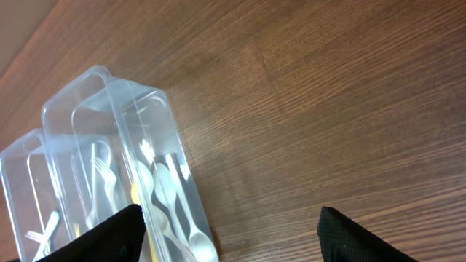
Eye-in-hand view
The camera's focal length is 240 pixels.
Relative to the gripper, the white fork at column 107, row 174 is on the left.
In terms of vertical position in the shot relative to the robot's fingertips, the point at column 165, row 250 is further down.
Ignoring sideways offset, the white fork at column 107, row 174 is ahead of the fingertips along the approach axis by 24.0 centimeters.
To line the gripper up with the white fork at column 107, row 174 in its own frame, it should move 20.0 centimeters left and 14.9 centimeters down.
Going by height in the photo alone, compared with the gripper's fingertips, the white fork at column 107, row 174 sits higher.
